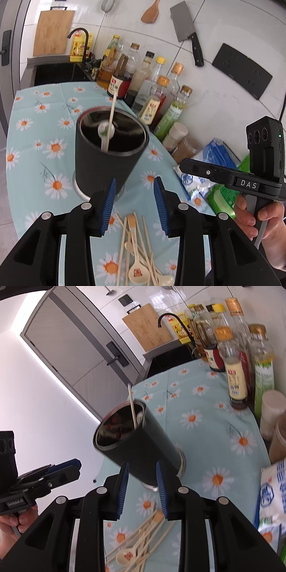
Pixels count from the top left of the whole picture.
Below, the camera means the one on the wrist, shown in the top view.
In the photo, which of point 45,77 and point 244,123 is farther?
point 45,77

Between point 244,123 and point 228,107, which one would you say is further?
point 228,107

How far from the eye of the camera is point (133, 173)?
34.5cm

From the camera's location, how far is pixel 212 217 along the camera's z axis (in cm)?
7.1

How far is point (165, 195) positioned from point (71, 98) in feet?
1.735

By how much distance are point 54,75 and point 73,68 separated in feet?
0.487

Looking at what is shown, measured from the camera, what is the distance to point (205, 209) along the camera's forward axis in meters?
0.343

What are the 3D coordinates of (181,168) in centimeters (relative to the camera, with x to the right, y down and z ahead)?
(5.3, 3.5, 17.9)

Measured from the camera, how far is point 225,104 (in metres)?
0.335

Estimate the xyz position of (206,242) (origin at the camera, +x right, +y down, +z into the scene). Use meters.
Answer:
(0.177, 0.263, 0.264)

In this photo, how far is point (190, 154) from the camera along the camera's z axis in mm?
386

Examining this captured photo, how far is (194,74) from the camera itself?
15.12 inches

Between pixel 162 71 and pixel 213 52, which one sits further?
pixel 162 71

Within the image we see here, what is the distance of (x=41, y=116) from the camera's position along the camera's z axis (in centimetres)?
34.8

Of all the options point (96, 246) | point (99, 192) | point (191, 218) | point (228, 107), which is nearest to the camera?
point (191, 218)

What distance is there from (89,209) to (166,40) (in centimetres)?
56.8

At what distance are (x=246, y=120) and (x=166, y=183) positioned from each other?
293 mm

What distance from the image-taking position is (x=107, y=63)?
53.8 cm

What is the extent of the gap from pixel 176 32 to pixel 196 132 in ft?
1.229

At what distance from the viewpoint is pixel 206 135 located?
406 millimetres

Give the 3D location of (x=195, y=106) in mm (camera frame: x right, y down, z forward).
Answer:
(171, -121, 413)

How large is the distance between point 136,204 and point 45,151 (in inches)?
10.29

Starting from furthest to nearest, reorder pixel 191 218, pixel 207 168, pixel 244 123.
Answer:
pixel 244 123
pixel 207 168
pixel 191 218
